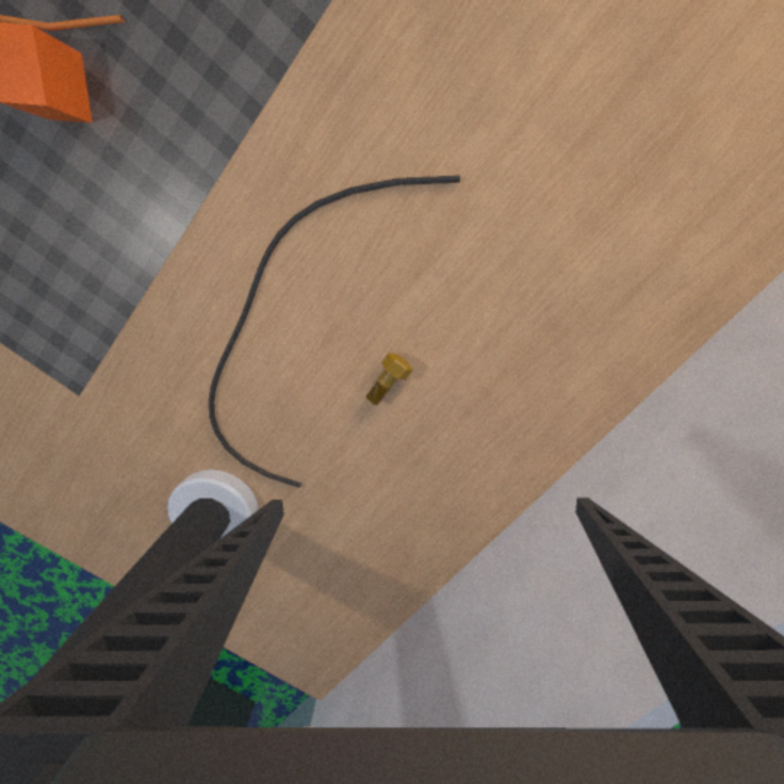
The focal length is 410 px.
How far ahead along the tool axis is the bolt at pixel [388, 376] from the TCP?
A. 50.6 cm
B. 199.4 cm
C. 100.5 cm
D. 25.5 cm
D
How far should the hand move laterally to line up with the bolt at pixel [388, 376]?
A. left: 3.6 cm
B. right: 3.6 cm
A
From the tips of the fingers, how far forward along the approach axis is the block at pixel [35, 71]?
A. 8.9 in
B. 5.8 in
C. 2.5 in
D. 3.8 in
A
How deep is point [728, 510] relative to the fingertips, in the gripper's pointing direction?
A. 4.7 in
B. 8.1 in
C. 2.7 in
A
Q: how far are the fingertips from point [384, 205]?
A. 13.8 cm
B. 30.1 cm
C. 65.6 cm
B
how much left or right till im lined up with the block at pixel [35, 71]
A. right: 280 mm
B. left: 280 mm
B
